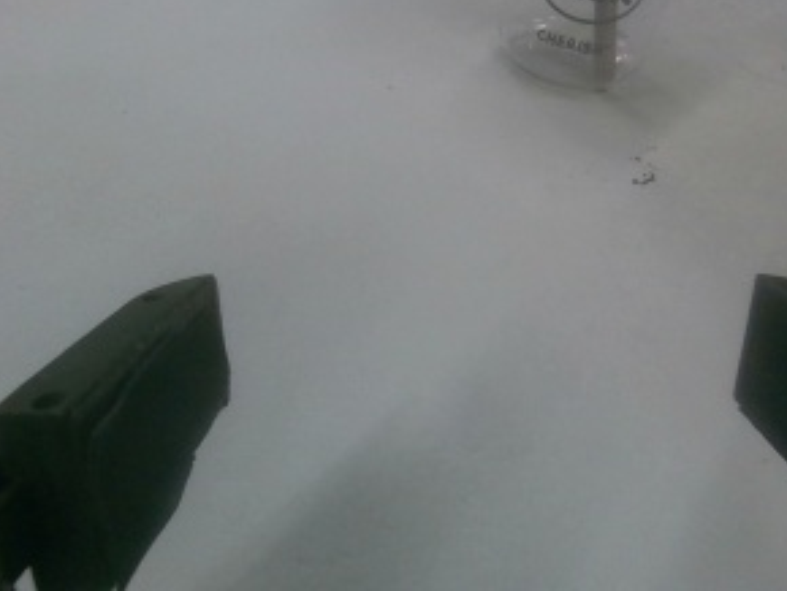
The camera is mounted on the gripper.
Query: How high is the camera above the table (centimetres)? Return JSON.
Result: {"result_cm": 14.0}
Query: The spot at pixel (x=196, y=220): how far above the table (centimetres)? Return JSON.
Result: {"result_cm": 0.0}
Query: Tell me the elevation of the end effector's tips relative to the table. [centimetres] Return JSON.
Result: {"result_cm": 5.3}
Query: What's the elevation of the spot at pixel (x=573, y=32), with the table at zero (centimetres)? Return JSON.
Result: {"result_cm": 3.2}
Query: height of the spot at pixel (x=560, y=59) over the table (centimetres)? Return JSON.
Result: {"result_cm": 1.8}
